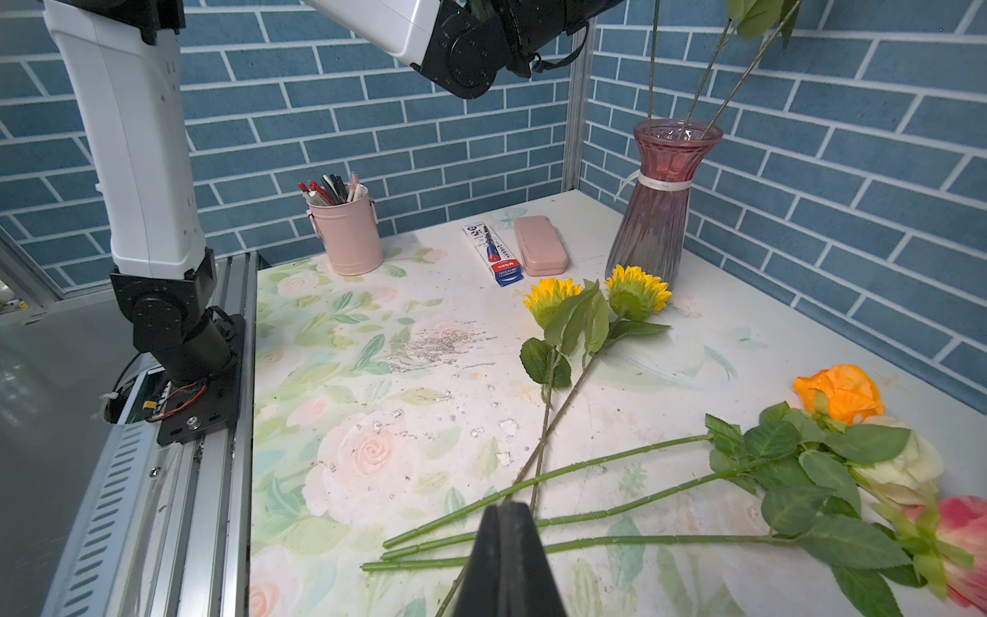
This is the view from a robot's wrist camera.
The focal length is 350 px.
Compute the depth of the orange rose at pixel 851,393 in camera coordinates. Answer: 339mm
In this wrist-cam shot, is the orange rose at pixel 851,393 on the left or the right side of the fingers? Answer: right
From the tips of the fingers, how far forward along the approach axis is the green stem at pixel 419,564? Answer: 107mm
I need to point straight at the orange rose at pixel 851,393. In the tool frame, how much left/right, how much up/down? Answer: right by 343mm and down by 123mm
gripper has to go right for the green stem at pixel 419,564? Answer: nope
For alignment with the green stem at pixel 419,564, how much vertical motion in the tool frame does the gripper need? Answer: down by 203mm
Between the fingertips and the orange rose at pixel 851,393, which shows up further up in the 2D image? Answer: the orange rose at pixel 851,393
